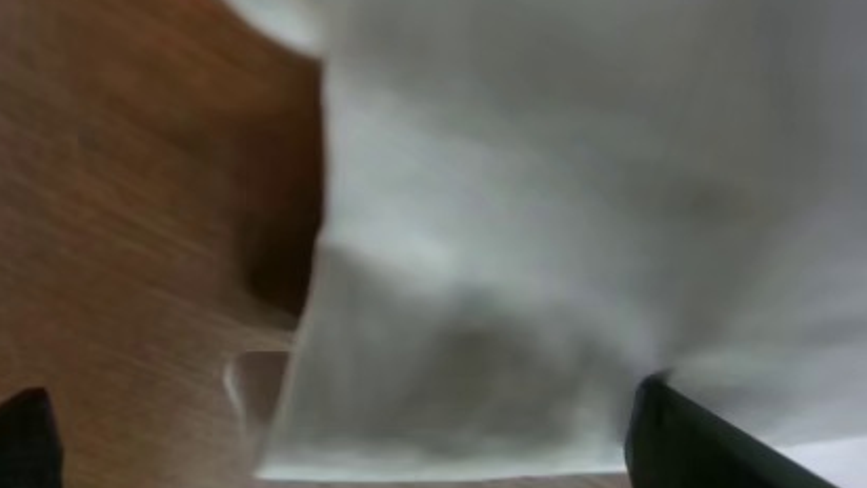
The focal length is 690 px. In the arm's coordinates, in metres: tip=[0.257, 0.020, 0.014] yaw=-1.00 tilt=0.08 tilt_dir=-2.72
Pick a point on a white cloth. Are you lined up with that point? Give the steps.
White cloth: pixel (653, 9)
Where the gripper would land: (346, 302)
Error right in the picture: about 0.041 m
Error up in the picture: about 0.051 m
Picture right, in the arm's axes = (cos(yaw), sin(yaw)) = (cos(-1.00), sin(-1.00)) = (0.540, -0.841)
Picture up, in the arm's axes = (-sin(yaw), cos(yaw)) = (0.841, 0.540)
Move = error right * picture right + error up * picture up = 0.041 * (0.540, -0.841) + 0.051 * (0.841, 0.540) = (0.065, -0.007) m
Goal = tip + move = (0.257, 0.020) + (0.065, -0.007) = (0.322, 0.013) m
Length of the move = sqrt(0.065^2 + (-0.007)^2) = 0.065 m
Lined up (within 0.02 m)? 0.065 >= 0.02, so no
